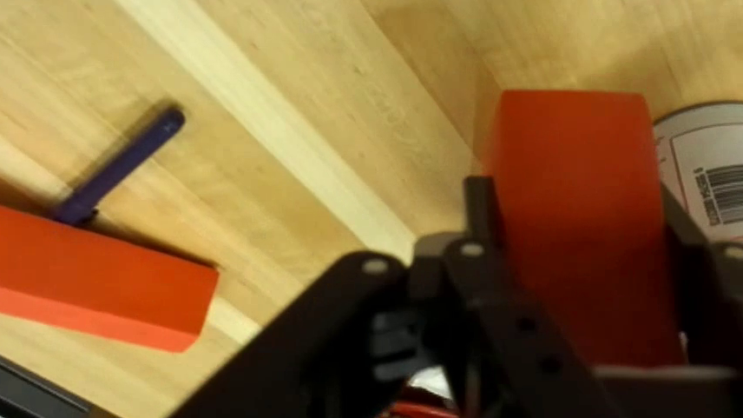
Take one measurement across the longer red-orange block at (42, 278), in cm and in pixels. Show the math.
True span ≈ 4.6 cm
Edge pixels: (31, 320), (58, 223)
Apparent span = √((58 - 31)² + (320 - 223)²) = 101 px
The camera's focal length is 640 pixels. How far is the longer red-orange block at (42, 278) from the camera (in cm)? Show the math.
Distance = focal length · true span / apparent span = 640 · 4.6 / 101 = 29.1 cm
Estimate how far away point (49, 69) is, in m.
0.252
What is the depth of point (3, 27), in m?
0.238
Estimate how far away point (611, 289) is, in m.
0.136
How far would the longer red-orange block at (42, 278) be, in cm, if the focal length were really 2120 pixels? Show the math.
Distance = focal length · true span / apparent span = 2120 · 4.6 / 101 = 96.6 cm
